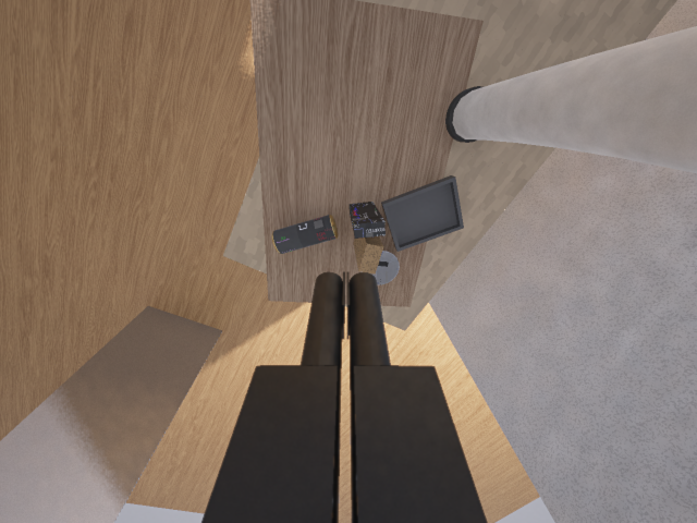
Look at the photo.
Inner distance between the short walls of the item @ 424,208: 0.141m
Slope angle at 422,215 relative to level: 0 degrees
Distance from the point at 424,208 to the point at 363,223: 0.201m
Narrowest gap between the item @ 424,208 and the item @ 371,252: 0.031m
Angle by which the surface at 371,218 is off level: 88 degrees
